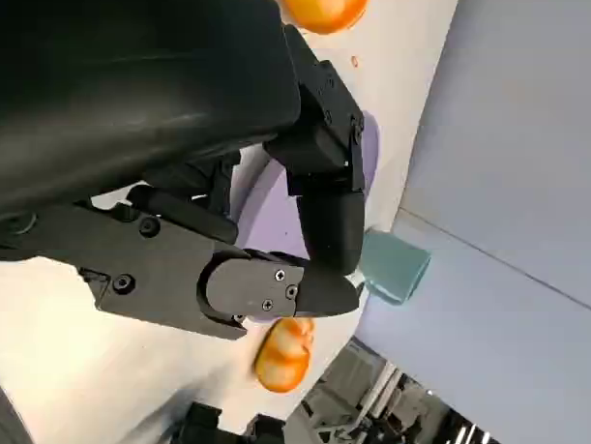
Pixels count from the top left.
Pixel <340, 67> — depth? Give it in cm. -> ~30.3 centimetres
Does pixel <66, 435> appear deeper in the image than pixel <159, 409>? -> No
Could you check if pixel <94, 348> is closer to the camera than 10 centimetres? -> No
At what distance from the camera does pixel <473, 151> appear? Give it in cm. -> ~53.2 centimetres
Check whether the distance from the camera to pixel <423, 313> is below 40 centimetres. -> No
Depth reading at pixel <466, 434>? Give it in cm. -> ~342.4 centimetres
Could you work out the distance between pixel <94, 348> and pixel <466, 434>? Give it in cm. -> ~408.1 centimetres
